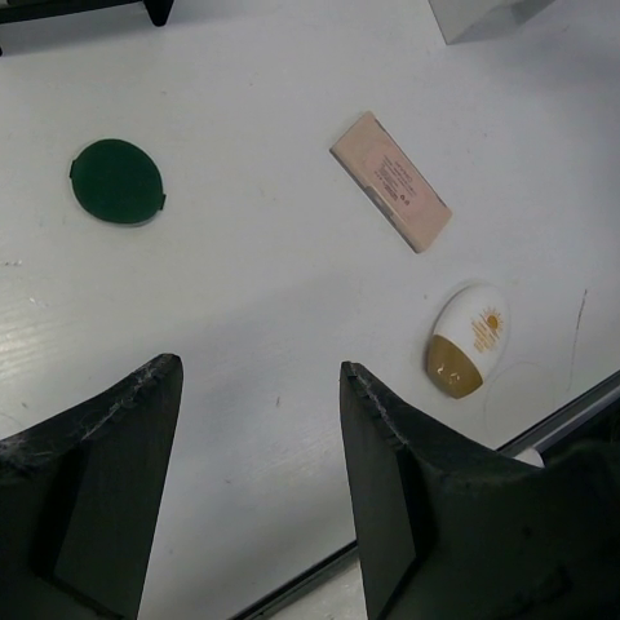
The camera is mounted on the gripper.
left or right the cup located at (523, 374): cup not found
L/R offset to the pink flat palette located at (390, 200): right: 87 millimeters
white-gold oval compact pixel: (469, 341)
